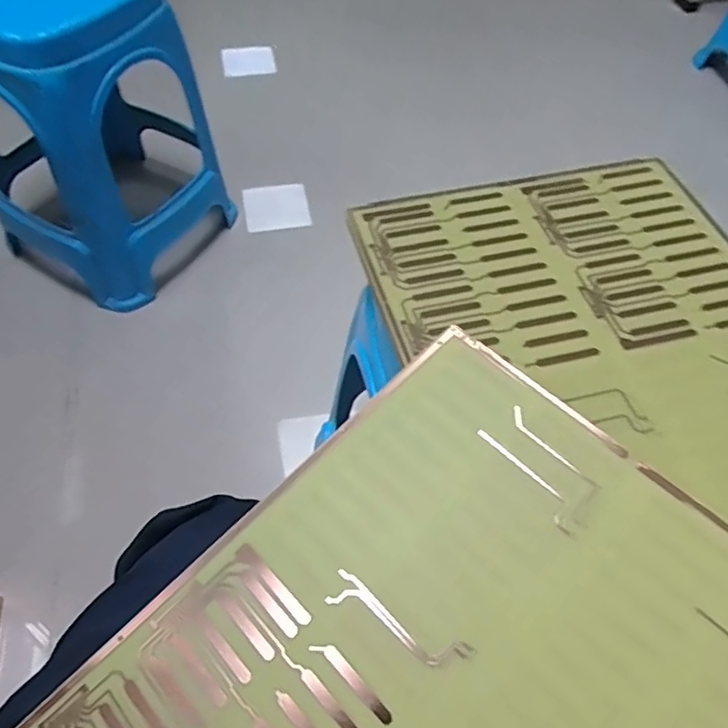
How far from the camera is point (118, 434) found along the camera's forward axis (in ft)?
5.335

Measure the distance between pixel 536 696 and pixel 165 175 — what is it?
4.485 ft

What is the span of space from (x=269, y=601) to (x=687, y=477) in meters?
0.297

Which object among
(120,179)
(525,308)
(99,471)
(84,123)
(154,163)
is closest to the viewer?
(525,308)

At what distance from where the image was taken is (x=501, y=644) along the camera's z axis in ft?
1.162

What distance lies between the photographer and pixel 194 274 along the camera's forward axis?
1238mm

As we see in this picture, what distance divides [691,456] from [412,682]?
25.2cm

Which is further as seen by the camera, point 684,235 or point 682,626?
point 684,235

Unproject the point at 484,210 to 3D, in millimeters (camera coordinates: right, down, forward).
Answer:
(112, -144, 580)

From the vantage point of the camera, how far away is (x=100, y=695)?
0.353 meters

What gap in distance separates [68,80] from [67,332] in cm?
66.7

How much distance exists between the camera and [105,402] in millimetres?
1541

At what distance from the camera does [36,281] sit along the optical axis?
1.158 m

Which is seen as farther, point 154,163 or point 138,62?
point 154,163

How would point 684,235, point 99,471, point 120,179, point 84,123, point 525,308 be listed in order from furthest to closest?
point 99,471 > point 120,179 > point 84,123 > point 684,235 > point 525,308

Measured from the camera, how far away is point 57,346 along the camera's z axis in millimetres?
1336

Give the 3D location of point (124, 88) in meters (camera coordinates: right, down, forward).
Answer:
(-0.453, -0.516, 1.107)

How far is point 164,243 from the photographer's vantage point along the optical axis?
1.053m

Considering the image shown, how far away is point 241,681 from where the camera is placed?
0.350 m

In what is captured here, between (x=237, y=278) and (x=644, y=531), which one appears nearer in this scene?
(x=644, y=531)

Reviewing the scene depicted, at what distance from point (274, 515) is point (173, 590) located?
0.270 ft

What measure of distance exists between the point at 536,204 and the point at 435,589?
379mm

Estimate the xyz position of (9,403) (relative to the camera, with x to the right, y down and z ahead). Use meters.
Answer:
(-0.842, 0.094, 1.347)
